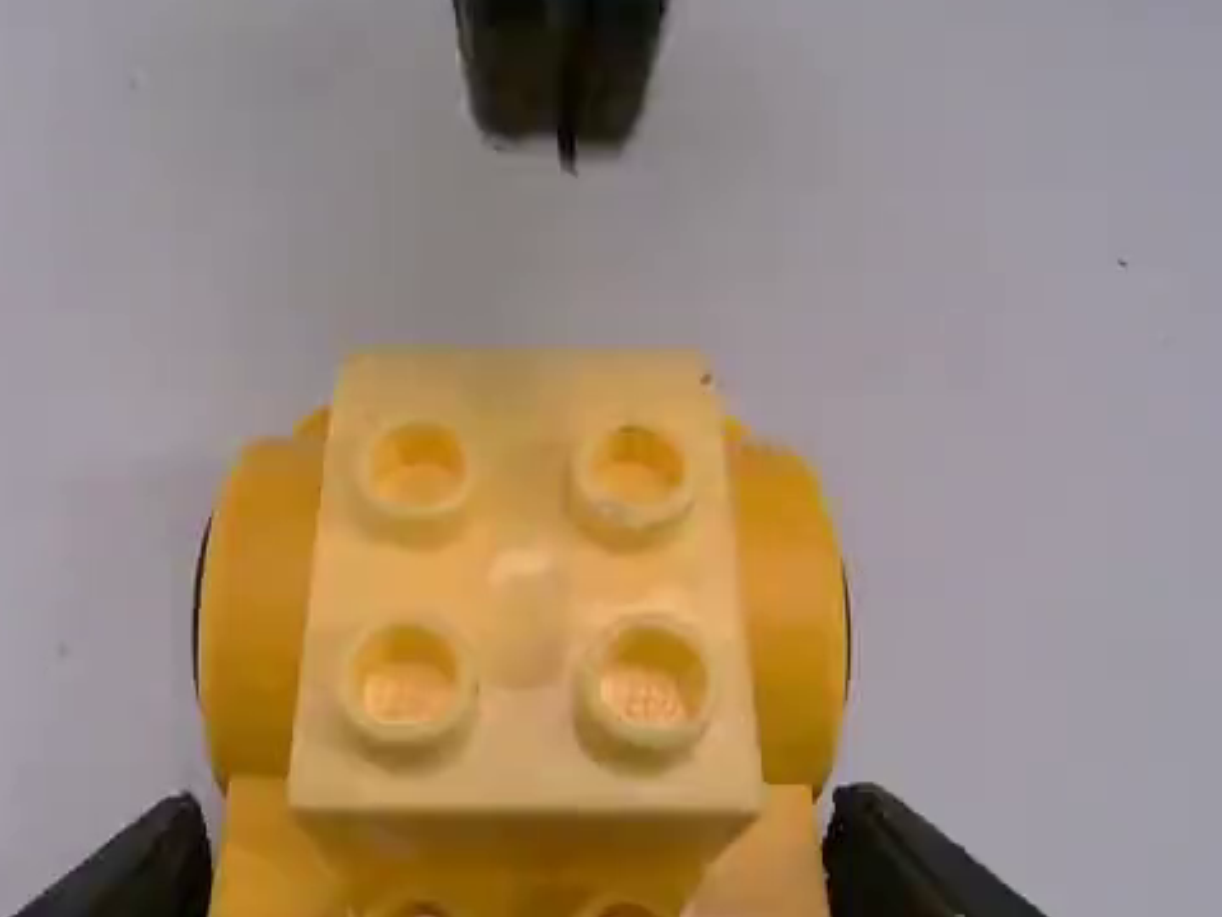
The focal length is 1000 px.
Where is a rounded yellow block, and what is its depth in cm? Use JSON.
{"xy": [793, 592], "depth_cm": 8.3}
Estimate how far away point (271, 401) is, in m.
0.13
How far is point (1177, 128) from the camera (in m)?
0.17
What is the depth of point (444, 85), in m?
0.17
